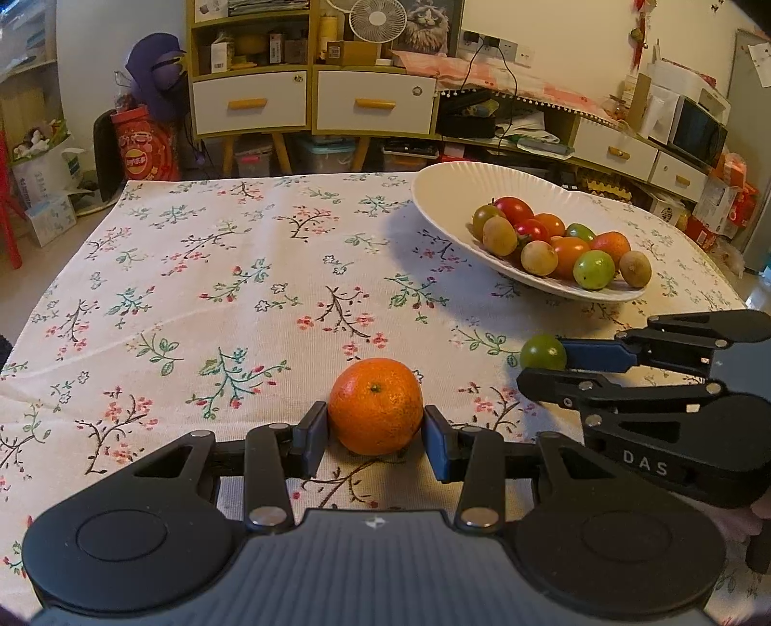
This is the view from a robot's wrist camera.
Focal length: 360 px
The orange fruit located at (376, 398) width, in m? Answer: 0.038 meters
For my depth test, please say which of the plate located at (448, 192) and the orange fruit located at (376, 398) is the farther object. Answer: the plate
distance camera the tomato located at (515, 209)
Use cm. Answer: 26.8 centimeters
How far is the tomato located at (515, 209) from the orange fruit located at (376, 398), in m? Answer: 0.216 meters
